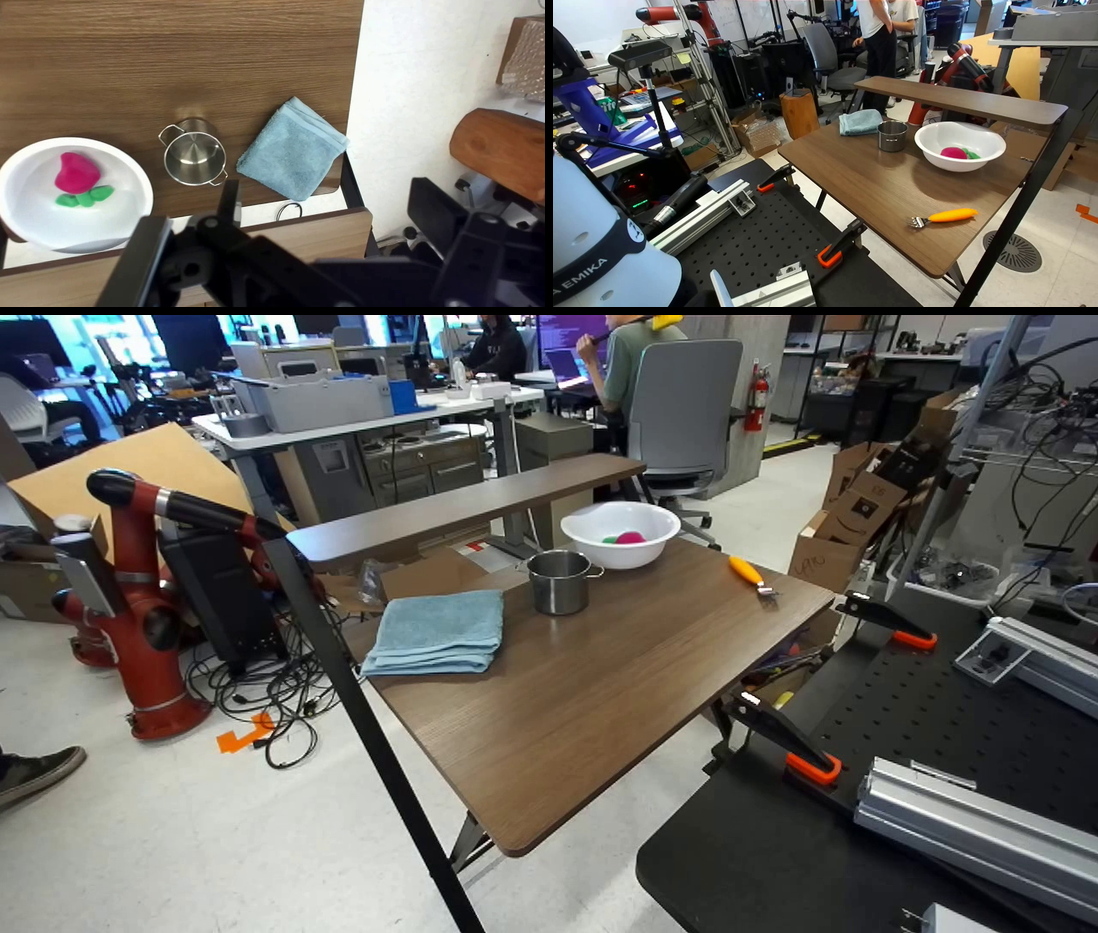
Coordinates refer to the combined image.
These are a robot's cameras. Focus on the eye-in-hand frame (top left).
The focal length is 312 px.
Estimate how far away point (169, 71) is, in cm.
51.0
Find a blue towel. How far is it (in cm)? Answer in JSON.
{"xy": [293, 149], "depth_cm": 61.8}
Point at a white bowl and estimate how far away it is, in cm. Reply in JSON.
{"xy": [123, 171], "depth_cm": 52.8}
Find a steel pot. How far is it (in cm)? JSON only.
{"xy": [194, 158], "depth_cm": 56.5}
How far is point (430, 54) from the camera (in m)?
1.44
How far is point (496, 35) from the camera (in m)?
1.48
